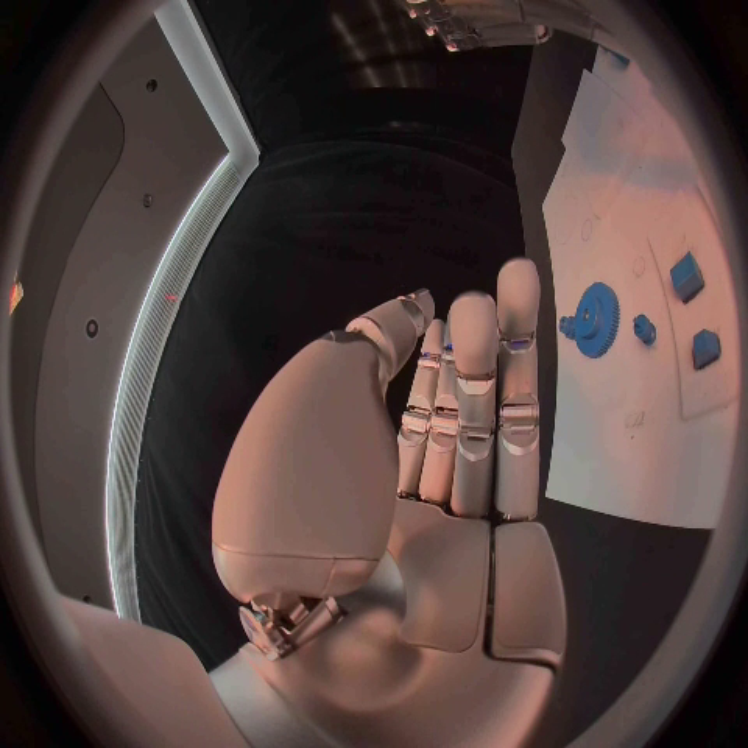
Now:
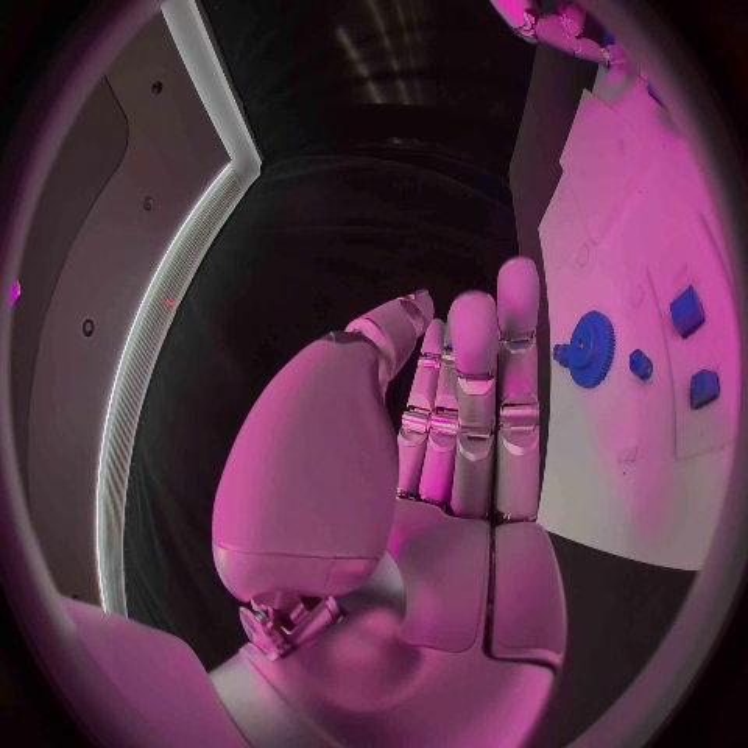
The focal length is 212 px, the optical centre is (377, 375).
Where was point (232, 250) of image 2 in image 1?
[234, 241]
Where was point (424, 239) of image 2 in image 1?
[427, 221]
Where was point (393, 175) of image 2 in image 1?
[393, 159]
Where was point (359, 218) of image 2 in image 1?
[360, 203]
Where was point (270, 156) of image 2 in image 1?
[268, 146]
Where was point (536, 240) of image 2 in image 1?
[540, 219]
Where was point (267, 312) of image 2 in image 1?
[271, 300]
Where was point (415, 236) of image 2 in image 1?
[417, 218]
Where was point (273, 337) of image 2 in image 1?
[278, 325]
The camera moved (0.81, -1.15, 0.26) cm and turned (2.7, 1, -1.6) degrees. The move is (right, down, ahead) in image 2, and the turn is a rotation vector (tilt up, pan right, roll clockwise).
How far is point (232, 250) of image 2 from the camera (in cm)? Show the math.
In image 1: (234, 241)
Lens distortion: too large to triangulate
Estimated depth: about 90.2 cm
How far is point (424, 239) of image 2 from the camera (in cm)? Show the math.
In image 1: (427, 221)
Lens distortion: too large to triangulate
Estimated depth: about 68.0 cm
